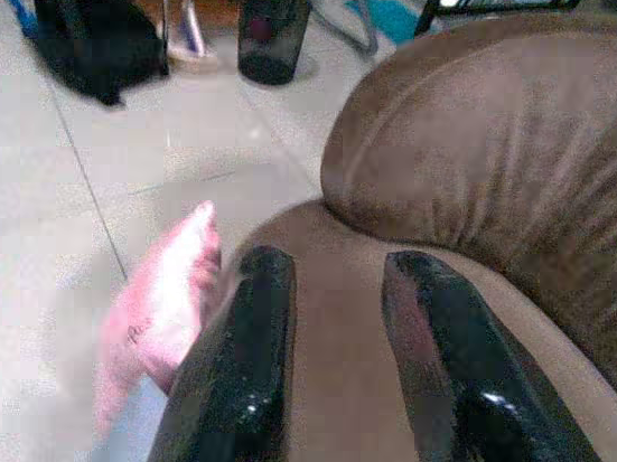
> How far back from the lens is the point at (71, 258)? Give it in inches. A rough figure will do.
The distance between the lens and the point at (71, 258) is 38 inches.
> I'd like the distance from the camera to the pink pillow at pixel (160, 309). Give it in inches. A rough figure will do.
Looking through the camera, the pink pillow at pixel (160, 309) is about 22 inches away.
> How far does the pink pillow at pixel (160, 309) sit from the point at (461, 233)? Give it in inches. A rough figure will do.
distance from the point at (461, 233) to the pink pillow at pixel (160, 309) is roughly 17 inches
> What is the distance between the camera and the point at (598, 434)? Give it in inches. A rough figure will do.
The camera sees the point at (598, 434) at a depth of 21 inches.
